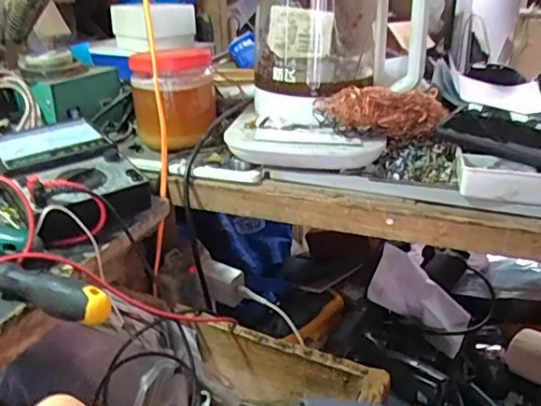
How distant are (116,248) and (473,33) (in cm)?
192.3

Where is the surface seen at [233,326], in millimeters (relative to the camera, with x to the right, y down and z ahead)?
(-33, 111, 490)

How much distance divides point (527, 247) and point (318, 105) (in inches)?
9.12

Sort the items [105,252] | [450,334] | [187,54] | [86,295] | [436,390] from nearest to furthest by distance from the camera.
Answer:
[86,295] < [105,252] < [187,54] < [436,390] < [450,334]

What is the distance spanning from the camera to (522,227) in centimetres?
45.7

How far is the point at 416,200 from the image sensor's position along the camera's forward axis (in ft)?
1.651

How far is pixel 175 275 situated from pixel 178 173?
4.87 inches

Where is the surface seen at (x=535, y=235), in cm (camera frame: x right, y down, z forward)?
(22.0, 2.7, 45.6)

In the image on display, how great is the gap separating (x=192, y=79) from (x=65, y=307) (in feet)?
1.036

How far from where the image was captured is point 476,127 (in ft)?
1.920

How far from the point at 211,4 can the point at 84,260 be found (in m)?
0.738

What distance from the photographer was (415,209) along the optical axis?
0.493 metres

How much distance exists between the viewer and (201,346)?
51.1 cm

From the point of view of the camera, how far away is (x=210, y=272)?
2.046 ft

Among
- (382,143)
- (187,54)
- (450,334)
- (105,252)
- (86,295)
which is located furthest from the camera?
(450,334)

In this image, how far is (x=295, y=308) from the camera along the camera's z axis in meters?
0.871

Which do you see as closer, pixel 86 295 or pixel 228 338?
pixel 86 295

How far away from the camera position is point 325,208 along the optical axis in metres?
0.518

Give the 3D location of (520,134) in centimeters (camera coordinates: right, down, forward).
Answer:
(27.1, -7.4, 59.8)

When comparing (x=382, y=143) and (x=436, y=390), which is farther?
(x=436, y=390)

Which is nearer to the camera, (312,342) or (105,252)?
(105,252)

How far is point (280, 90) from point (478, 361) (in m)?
0.498

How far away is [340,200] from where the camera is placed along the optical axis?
1.690 ft
